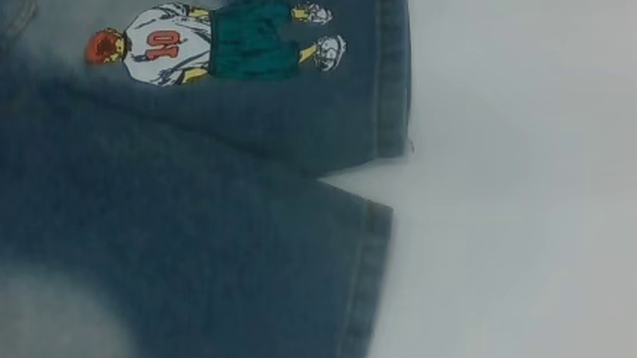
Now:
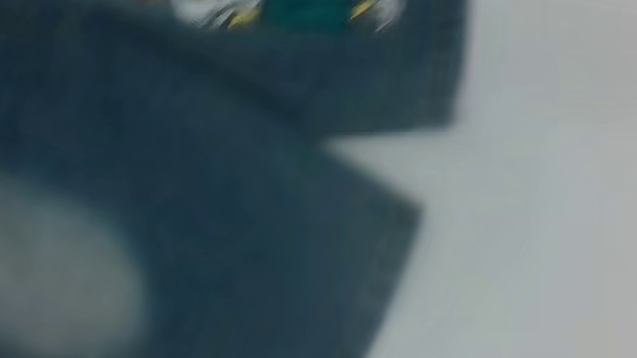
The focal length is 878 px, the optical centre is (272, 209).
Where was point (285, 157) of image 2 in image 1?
[252, 201]
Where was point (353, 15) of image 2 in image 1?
[302, 58]
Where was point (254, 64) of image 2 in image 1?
[211, 116]
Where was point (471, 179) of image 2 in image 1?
[434, 200]
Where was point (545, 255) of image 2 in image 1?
[516, 265]
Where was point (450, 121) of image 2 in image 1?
[403, 150]
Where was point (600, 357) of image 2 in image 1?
[583, 357]
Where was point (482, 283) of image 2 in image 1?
[459, 299]
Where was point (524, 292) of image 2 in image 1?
[501, 303]
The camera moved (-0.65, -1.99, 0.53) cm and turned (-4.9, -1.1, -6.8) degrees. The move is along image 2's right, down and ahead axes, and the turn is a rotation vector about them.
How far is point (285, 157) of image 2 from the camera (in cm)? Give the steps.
Match in image 1: (252, 201)
Lens distortion: small
Corrected for the turn = (252, 201) rotated by (4.9, 1.1, 6.8) degrees = (274, 125)
Parallax in y = 125 − 157 = -32 px
Pixels from centre = 125 − 209 = -84 px
Depth = (focal length × move down − pixels from centre × move ahead) / parallax = (878 × (-1.99) − (-84) × 0.53) / (-32) = (-1747.22 − (-44.52)) / (-32) = -1702.7 / (-32) = 53.2 cm
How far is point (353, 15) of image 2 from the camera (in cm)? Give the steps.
Match in image 1: (302, 58)
Lens distortion: small
Corrected for the turn = (302, 58) rotated by (4.9, 1.1, 6.8) degrees = (342, -15)
Parallax in y = -15 − 15 = -30 px
Pixels from centre = -15 − 209 = -224 px
Depth = (focal length × move down − pixels from centre × move ahead) / parallax = (878 × (-1.99) − (-224) × 0.53) / (-30) = (-1747.22 − (-118.72)) / (-30) = -1628.5 / (-30) = 54.3 cm
